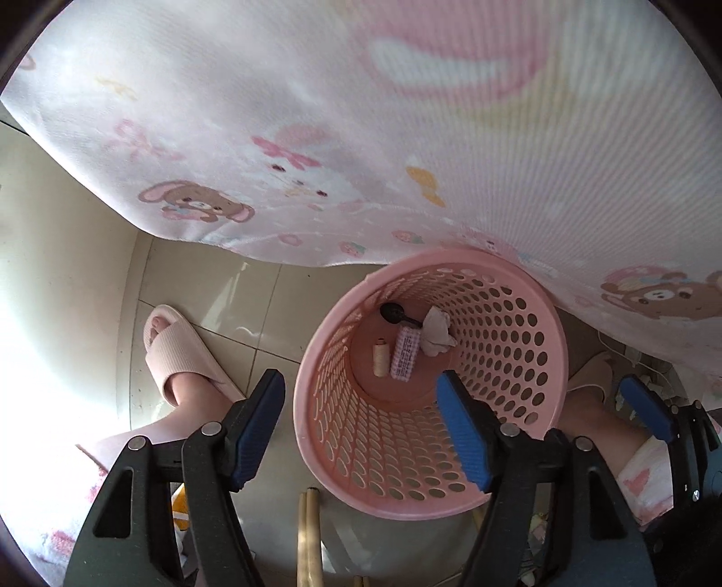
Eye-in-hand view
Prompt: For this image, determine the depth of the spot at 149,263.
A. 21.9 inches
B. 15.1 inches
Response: B.

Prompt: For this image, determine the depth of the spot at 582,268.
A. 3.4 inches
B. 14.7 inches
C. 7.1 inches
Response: A.

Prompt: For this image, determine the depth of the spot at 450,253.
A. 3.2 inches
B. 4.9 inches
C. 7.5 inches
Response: C.

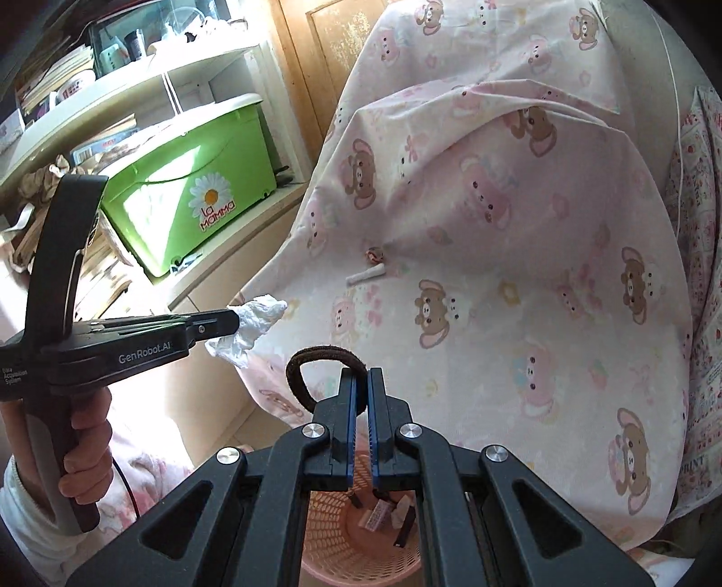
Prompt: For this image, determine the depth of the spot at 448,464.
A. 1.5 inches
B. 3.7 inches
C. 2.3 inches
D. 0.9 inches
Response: C.

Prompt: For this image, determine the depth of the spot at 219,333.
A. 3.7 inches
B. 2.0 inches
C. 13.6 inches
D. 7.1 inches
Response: D.

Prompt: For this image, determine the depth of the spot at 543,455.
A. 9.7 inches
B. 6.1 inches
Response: B.

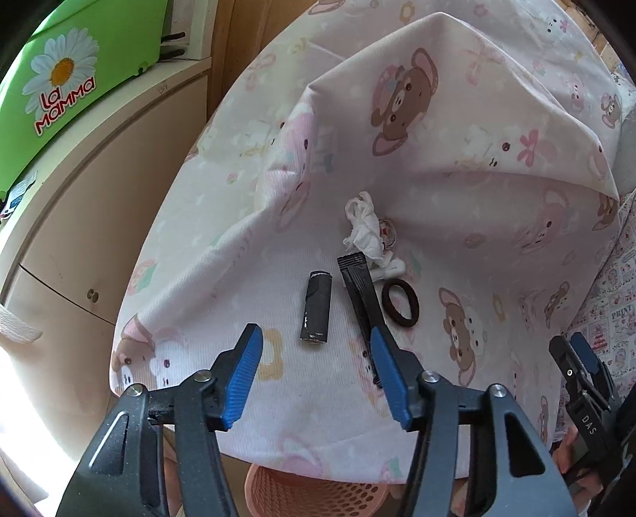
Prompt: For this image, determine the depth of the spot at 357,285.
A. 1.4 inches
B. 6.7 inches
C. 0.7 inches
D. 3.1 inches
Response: B.

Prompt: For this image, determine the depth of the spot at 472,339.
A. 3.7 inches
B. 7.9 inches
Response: B.

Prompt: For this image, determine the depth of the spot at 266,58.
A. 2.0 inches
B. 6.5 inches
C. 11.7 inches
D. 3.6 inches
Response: B.

